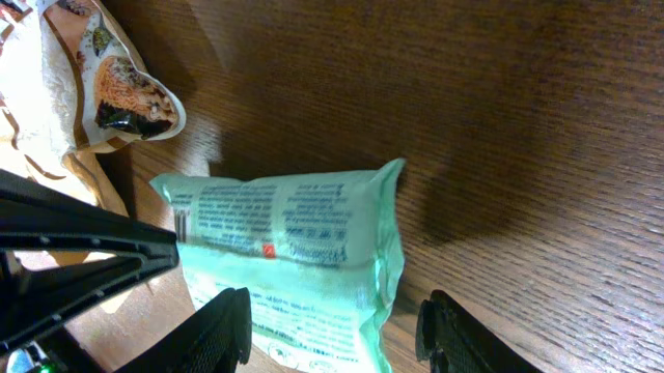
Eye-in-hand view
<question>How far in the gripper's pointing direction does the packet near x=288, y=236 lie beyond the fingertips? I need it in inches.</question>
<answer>0.7 inches</answer>
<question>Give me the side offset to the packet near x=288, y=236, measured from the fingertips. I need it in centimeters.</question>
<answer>left by 1.3 centimeters</answer>
